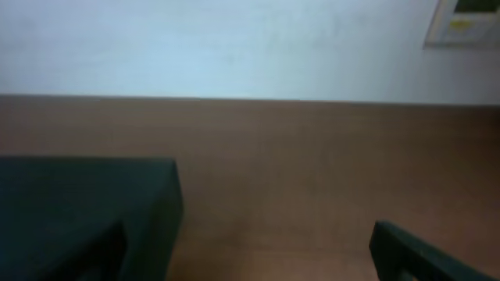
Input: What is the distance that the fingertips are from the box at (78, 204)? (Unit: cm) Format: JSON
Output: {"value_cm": 19.5}
